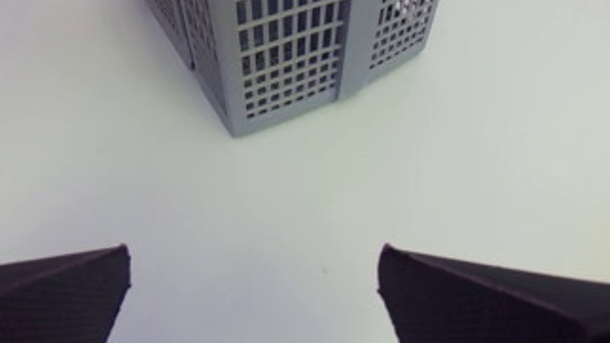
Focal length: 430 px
[request] Distance from the surface at [425, 50] to the surface at [389, 108]? Round it.
[reply] 6cm
[request] distance from camera to the surface at [408, 264]? Round it.
[reply] 9cm
[request] Camera-to-surface at [466, 165] range? Round it.
[reply] 23cm
